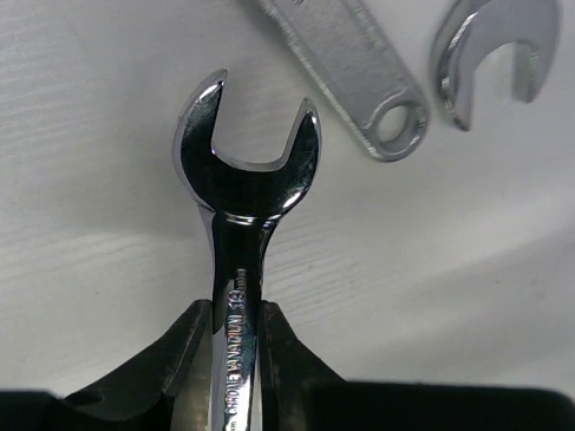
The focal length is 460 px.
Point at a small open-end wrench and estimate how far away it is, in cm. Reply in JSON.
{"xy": [508, 6], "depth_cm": 15.1}
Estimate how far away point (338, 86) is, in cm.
14.5
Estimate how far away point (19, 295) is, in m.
0.15
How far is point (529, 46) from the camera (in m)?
0.16
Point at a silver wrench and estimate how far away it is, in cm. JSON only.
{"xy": [330, 27], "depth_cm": 13.4}
